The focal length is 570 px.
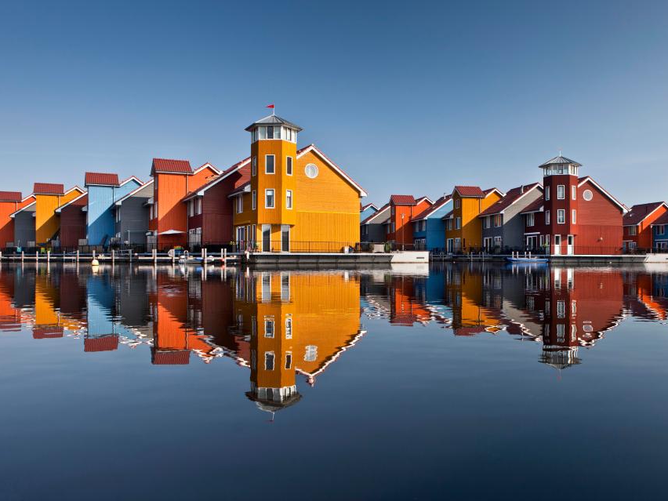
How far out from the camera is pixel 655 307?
16913 mm

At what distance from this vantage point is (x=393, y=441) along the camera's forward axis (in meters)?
5.20

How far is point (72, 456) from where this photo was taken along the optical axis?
4922 mm

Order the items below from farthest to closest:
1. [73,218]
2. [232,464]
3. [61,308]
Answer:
[73,218], [61,308], [232,464]

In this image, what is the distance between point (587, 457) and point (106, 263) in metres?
62.0

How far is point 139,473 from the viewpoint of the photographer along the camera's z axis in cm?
456

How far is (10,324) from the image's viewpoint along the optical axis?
44.3 feet

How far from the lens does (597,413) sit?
6.03 meters

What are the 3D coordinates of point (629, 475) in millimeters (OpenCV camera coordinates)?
(2337, 1782, 4469)

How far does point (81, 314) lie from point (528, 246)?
234ft

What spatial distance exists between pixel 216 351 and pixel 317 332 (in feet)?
8.47

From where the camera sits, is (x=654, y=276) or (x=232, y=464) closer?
(x=232, y=464)

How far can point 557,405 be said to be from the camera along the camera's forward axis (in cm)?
631

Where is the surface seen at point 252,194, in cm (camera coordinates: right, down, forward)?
(-790, -545, 5549)

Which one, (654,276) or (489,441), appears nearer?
(489,441)

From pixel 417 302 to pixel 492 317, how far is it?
440cm

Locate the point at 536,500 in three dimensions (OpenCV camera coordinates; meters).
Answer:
(1.45, 1.79, 4.07)

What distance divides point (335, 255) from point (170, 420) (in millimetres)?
49570

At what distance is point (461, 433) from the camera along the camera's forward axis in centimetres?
542

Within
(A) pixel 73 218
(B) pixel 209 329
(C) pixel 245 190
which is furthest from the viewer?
(A) pixel 73 218

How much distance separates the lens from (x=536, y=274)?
41.1m

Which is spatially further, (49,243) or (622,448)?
(49,243)

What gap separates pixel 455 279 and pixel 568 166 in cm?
4641
